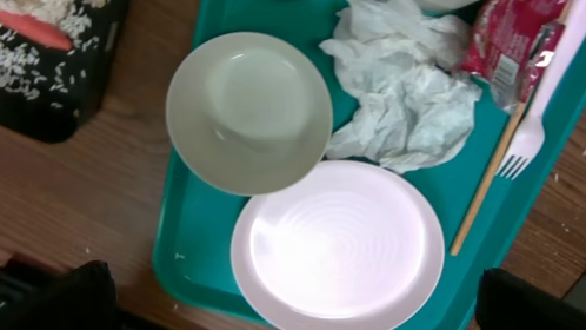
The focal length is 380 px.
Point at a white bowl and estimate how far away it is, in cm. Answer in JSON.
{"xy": [338, 246], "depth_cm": 35.3}
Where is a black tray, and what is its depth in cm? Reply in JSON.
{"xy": [48, 123], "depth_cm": 32.1}
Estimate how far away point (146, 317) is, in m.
0.395
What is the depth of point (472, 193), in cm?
33.4
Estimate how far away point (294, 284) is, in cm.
36.7
